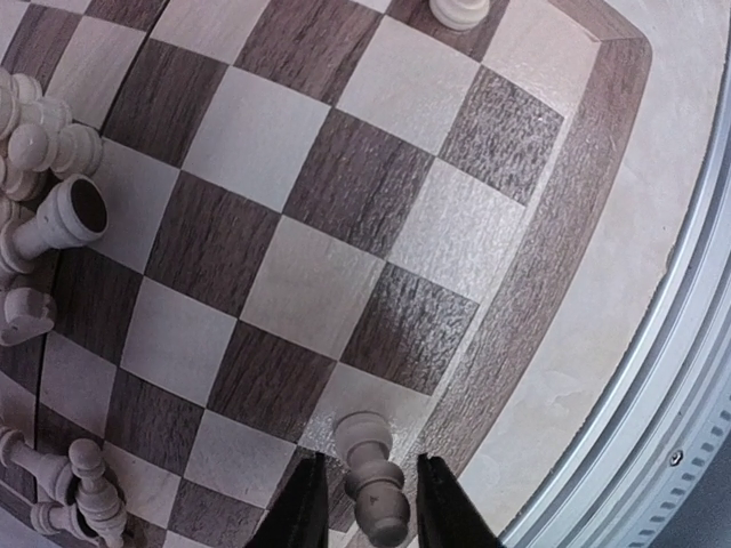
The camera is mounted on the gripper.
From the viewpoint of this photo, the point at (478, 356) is 11 cm away.
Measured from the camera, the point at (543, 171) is 11 cm away.
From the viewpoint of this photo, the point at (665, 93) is 13 cm away.
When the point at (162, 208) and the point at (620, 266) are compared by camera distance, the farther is the point at (620, 266).
